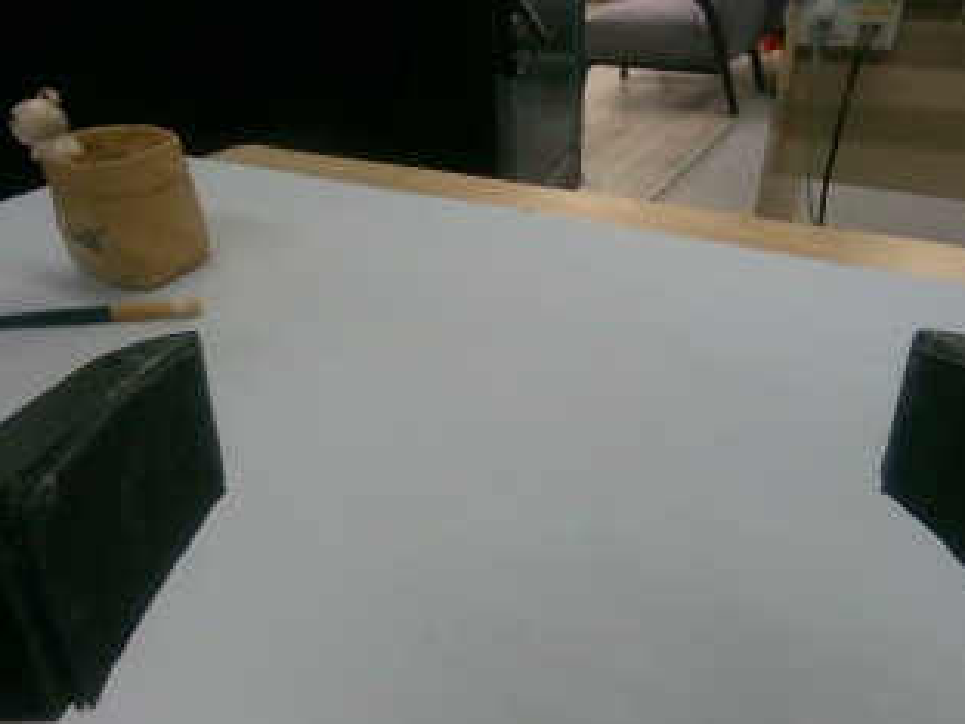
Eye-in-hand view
- width of the tan cup at pixel (128, 211) in scene: 79 mm
- measured depth of the tan cup at pixel (128, 211): 371 mm
